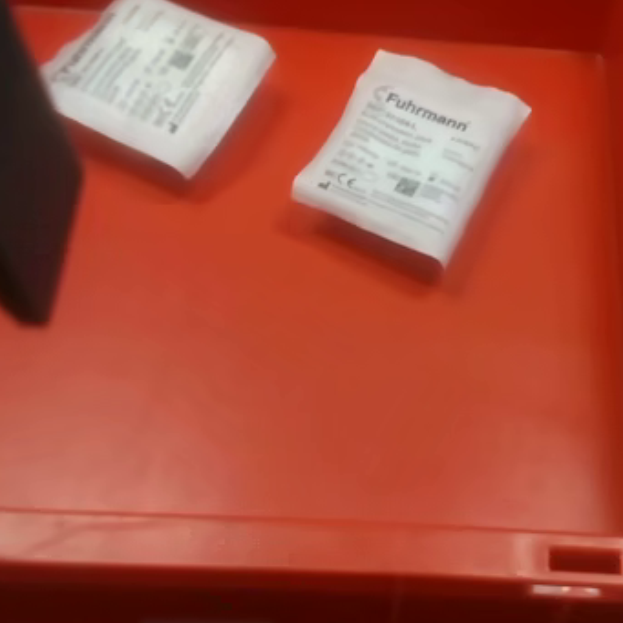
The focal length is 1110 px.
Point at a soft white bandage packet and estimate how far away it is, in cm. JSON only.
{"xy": [402, 168], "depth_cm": 44.5}
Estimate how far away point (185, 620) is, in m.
0.342
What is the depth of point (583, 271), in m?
0.463
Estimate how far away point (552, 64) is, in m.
0.517
